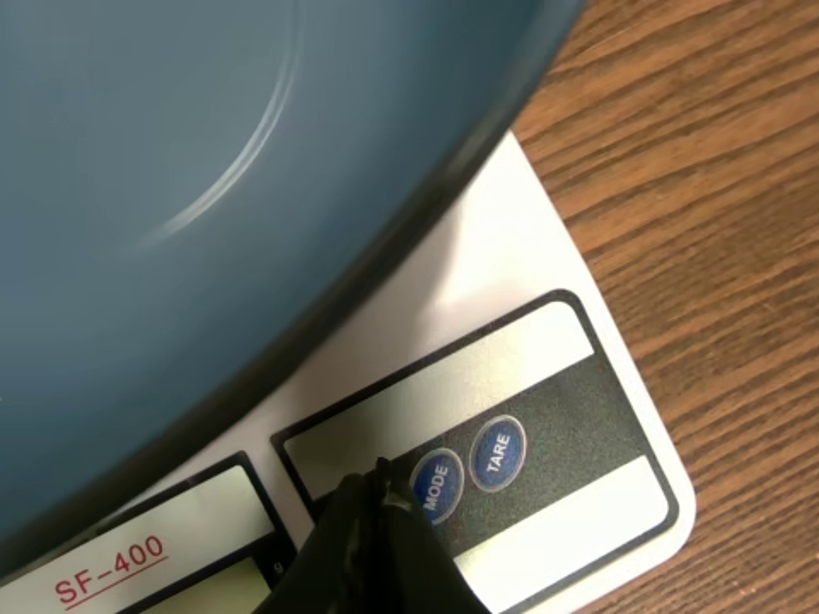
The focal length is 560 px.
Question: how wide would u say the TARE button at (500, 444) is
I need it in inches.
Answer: 0.4 in

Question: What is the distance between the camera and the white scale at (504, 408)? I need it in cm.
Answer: 11.3 cm

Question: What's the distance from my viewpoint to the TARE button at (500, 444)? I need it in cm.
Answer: 11.3 cm

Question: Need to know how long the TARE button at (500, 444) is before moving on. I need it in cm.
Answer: 1.6 cm

